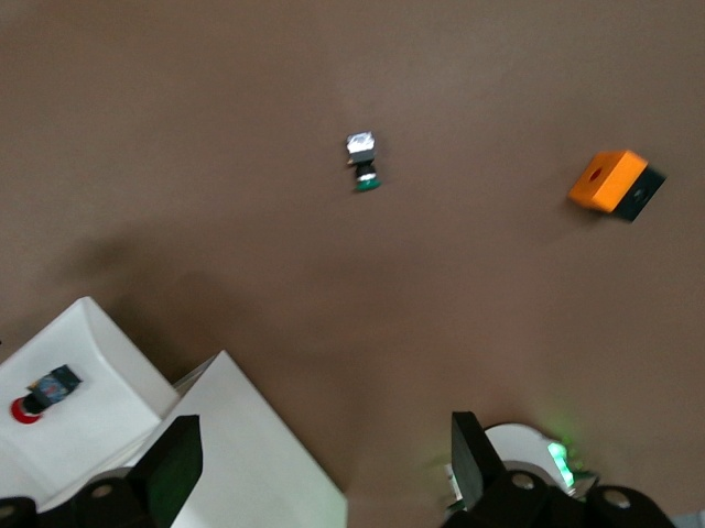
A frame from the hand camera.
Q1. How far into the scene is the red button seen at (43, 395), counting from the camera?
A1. 53.5 centimeters

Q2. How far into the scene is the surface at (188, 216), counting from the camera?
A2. 65.5 centimeters

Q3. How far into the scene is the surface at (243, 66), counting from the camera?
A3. 60.2 centimeters

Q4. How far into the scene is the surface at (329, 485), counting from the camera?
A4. 73.5 centimeters

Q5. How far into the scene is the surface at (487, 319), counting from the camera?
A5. 67.3 centimeters

